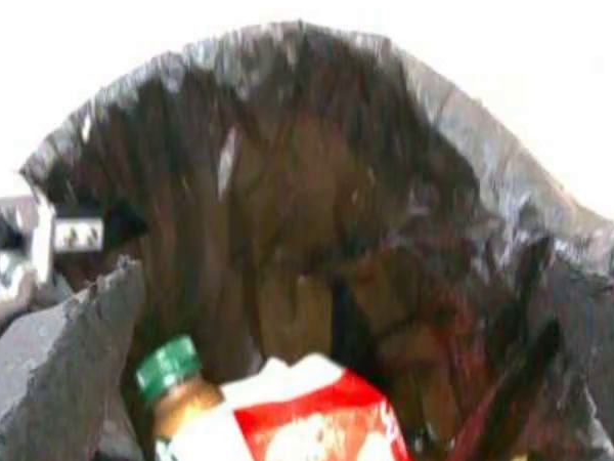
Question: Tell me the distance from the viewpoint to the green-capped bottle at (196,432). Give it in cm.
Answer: The green-capped bottle at (196,432) sits about 29.1 centimetres away.

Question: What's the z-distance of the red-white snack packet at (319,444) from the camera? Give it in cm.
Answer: I'd estimate 31.6 centimetres.

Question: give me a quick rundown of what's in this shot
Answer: A look down into a bin with a dark plastic liner, with a green-capped bottle and a red and white packet near the bottom of the frame and part of a gripper at the left edge.

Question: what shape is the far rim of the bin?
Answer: It's a rounded arch.

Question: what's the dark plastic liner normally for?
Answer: Holding trash

